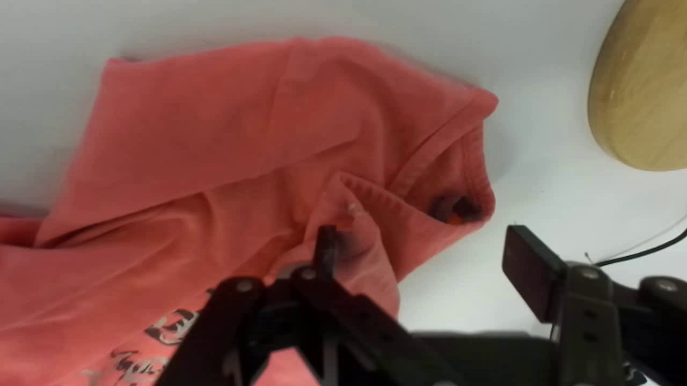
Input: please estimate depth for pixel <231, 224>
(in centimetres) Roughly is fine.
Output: 17 centimetres
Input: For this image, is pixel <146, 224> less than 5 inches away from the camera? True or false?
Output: false
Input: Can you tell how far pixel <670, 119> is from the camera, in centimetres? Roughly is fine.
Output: 20 centimetres
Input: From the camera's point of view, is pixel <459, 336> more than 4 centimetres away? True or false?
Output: true
